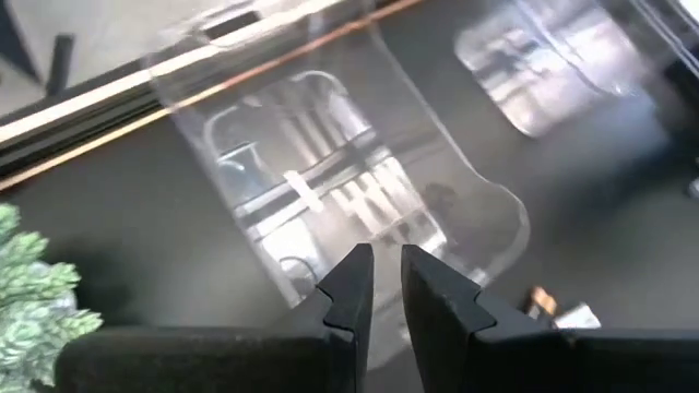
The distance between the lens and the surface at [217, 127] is 13.1 in.
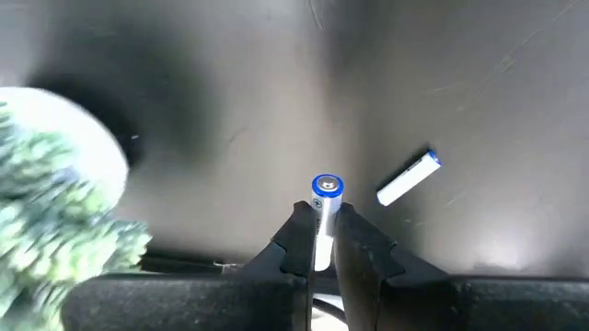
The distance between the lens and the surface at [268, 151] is 7.4 in.
